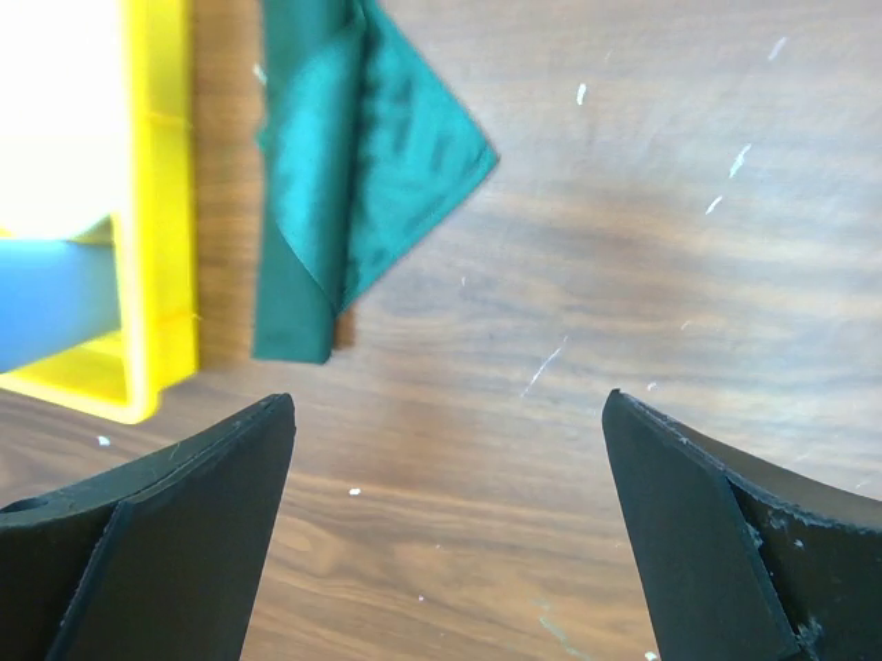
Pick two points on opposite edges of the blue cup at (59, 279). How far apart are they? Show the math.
Physical span ≈ 7.2 cm
Edge pixels: (59, 240), (59, 351)
Span in pixels = 351 - 240 = 111 px
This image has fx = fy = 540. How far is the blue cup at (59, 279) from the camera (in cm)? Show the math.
Distance = focal length × physical span / span in pixels = 540 × 7.2 / 111 = 35.0 cm
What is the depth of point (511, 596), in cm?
35.4
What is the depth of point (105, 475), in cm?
9.0
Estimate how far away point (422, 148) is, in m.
0.303
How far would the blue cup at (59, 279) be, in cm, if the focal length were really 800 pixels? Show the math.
Distance = focal length × physical span / span in pixels = 800 × 7.2 / 111 = 51.9 cm
